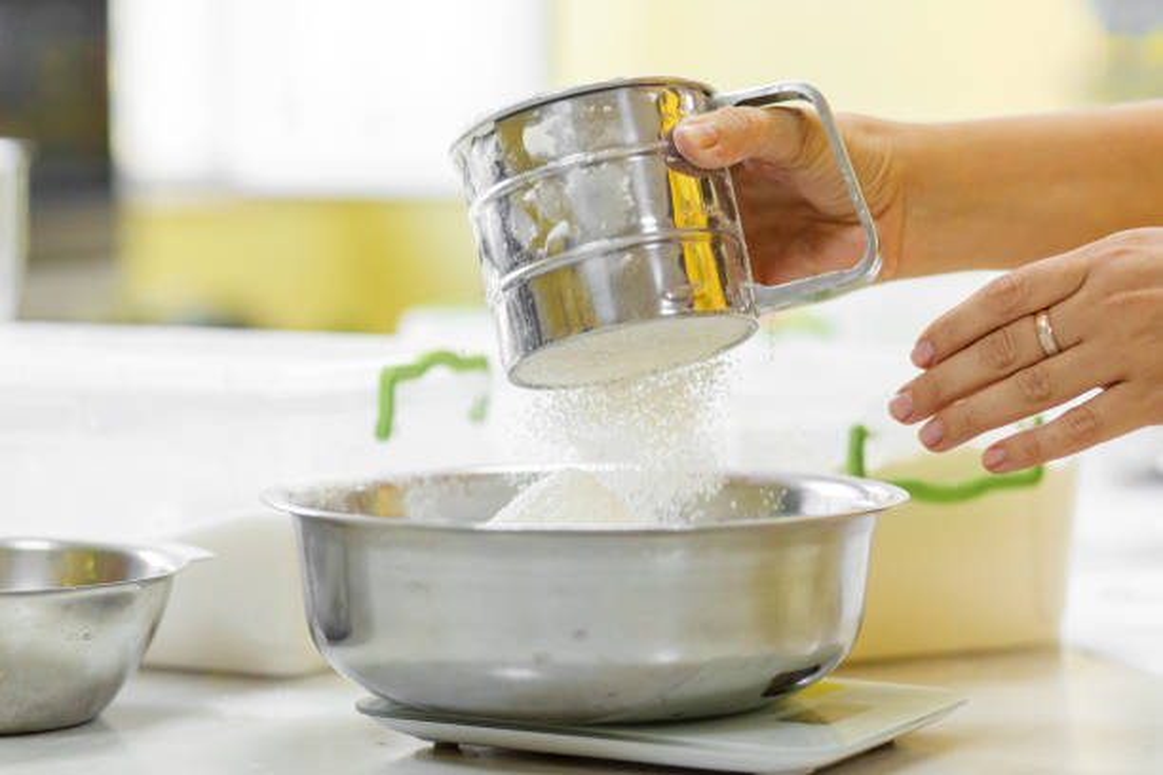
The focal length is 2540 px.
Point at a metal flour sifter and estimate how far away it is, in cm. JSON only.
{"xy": [624, 234], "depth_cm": 98.9}
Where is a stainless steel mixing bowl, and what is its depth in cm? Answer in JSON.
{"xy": [586, 595], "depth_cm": 97.0}
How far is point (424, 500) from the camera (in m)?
1.149
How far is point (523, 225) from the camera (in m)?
1.004
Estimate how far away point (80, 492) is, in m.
1.222
